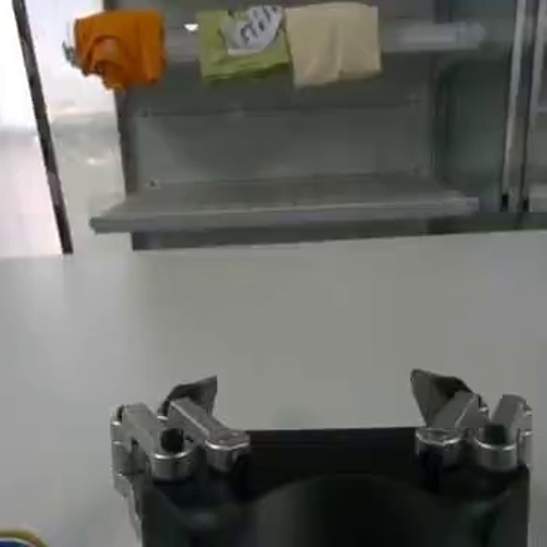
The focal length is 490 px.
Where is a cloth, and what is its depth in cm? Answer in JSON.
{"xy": [332, 28], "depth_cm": 102.2}
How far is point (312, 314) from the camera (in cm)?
40.6
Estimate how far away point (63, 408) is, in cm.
29.1
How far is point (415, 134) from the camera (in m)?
1.447
